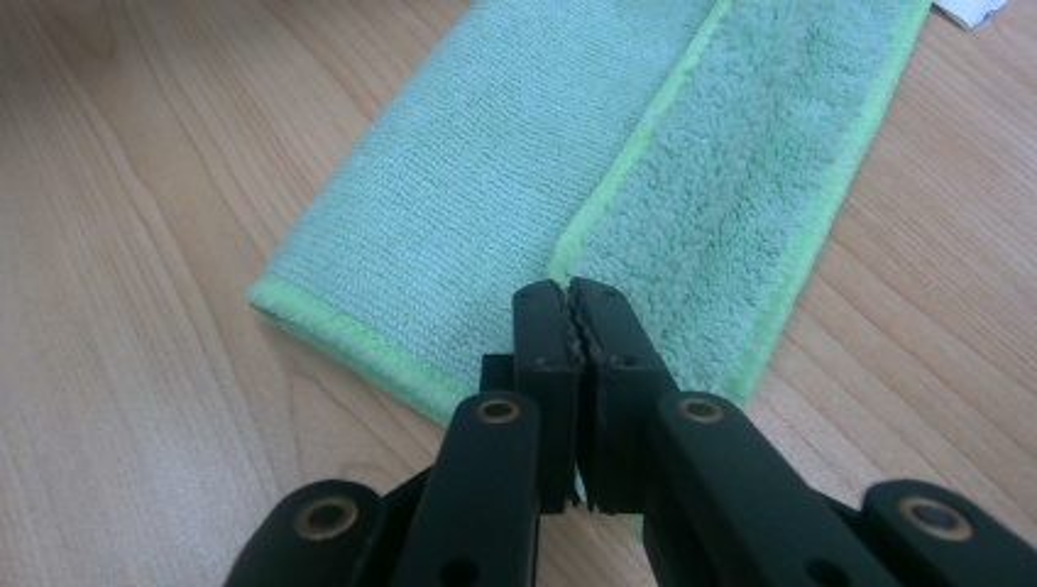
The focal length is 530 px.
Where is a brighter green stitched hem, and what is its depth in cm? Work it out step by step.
Pixel: (328, 328)
Edge pixels: (346, 364), (368, 328)
Size in the image = sqrt((368 - 346)^2 + (364 - 328)^2) = 42 px
Physical size: about 1.0 cm
Depth = focal length * physical size / size in the image = 530 * 1.0 / 42 = 12.6 cm
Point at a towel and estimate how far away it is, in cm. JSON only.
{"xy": [617, 140], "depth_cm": 15.3}
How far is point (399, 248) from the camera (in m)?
0.131
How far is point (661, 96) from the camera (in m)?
0.153
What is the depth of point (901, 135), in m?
0.153
